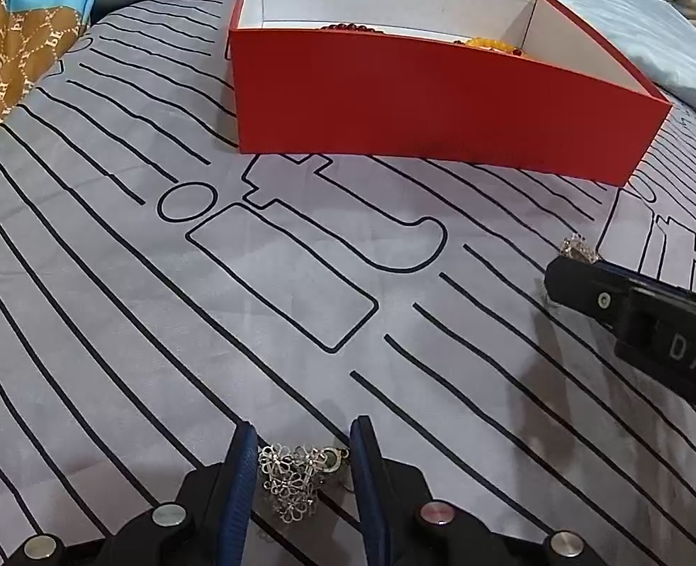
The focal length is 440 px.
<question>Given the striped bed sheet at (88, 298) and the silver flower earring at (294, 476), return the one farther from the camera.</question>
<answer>The striped bed sheet</answer>
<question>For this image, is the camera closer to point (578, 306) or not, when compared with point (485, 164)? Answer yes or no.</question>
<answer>Yes</answer>
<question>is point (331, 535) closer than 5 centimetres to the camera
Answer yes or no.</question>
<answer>No</answer>
